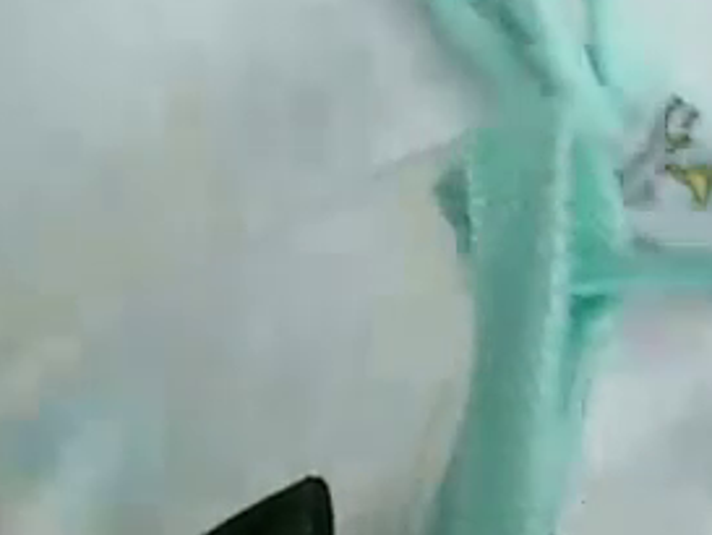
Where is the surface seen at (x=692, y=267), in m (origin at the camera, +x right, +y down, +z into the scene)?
(0.053, 0.000, 0.184)

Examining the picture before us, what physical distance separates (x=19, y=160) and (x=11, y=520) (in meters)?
0.062

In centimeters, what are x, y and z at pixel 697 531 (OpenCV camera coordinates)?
(5.8, 4.4, 19.2)

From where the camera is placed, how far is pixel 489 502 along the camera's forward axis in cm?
11.8

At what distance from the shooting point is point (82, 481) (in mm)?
207

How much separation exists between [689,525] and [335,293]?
0.073 meters

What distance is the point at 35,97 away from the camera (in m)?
0.209

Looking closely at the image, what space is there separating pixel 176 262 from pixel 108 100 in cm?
2.9

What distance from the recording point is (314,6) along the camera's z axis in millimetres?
202

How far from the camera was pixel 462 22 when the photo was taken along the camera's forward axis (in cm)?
20.2

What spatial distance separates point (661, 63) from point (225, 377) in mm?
91

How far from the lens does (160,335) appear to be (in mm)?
210

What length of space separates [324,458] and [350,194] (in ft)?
0.150

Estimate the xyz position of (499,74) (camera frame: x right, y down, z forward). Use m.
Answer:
(0.024, -0.032, 0.201)

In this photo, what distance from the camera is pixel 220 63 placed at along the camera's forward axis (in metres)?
0.204

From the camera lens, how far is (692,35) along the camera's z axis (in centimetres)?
19.2

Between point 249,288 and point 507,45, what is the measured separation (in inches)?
2.38

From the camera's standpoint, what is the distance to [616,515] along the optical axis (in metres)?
0.194
